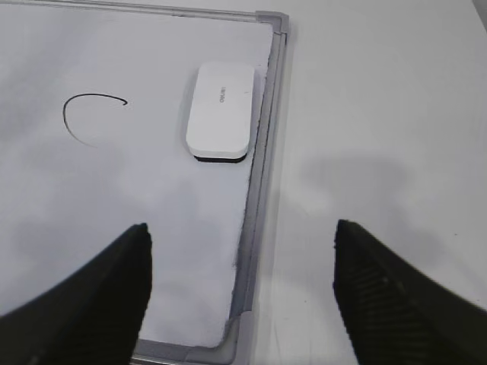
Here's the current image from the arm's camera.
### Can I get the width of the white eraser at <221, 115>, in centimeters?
Approximately 6.1 cm.

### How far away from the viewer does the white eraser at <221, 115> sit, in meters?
Approximately 0.374 m.

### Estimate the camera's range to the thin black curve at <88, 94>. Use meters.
Approximately 0.436 m.

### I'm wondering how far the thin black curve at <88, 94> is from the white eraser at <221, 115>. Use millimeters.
Approximately 172 mm.

